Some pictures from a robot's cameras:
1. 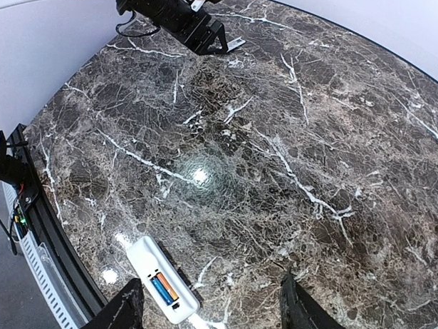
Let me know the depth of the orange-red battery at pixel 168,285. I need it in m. 0.296
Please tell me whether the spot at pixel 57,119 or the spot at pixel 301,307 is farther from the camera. spot at pixel 57,119
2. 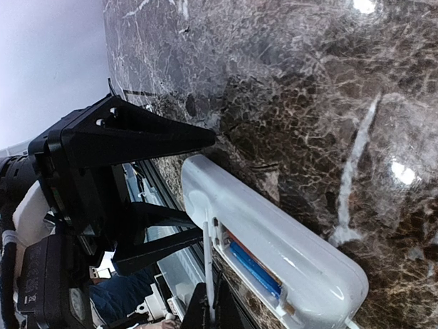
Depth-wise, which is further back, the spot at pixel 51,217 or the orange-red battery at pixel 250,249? spot at pixel 51,217
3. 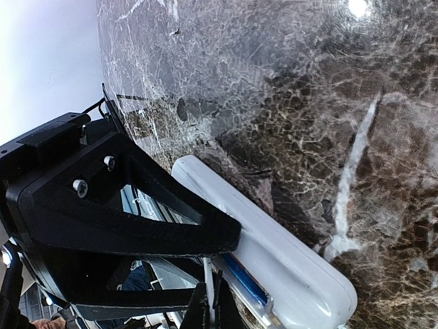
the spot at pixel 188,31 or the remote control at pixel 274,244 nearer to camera remote control at pixel 274,244
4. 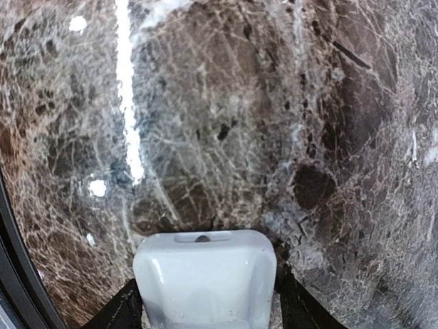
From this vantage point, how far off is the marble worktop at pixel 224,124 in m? 0.076
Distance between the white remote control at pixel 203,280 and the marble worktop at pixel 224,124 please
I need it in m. 0.050
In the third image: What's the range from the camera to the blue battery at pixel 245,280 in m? 0.097
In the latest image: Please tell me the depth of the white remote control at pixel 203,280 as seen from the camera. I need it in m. 0.071
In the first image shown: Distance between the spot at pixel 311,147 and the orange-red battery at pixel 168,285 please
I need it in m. 0.285
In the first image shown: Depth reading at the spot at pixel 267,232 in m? 0.317
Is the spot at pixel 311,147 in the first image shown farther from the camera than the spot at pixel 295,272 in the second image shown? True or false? True.
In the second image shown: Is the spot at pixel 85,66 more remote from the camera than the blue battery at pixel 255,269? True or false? True.
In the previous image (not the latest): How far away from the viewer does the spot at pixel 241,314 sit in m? 0.168
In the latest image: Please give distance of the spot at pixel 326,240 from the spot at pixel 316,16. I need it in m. 0.084
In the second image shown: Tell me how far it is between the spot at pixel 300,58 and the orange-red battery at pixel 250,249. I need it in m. 0.079
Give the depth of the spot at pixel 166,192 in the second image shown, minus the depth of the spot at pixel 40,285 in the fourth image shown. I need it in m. 0.208
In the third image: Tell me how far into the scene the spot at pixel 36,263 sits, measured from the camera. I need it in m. 0.081
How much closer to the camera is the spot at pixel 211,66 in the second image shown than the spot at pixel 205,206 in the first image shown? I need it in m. 0.225
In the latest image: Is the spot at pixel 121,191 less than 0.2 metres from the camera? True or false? True.
